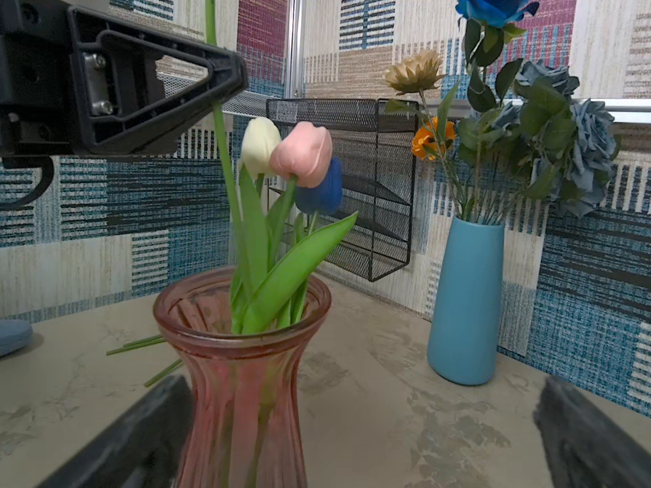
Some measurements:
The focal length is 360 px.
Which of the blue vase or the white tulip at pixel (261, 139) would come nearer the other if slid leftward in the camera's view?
the blue vase
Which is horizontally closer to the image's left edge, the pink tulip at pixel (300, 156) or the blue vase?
the pink tulip
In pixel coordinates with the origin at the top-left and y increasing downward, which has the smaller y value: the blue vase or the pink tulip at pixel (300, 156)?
the pink tulip
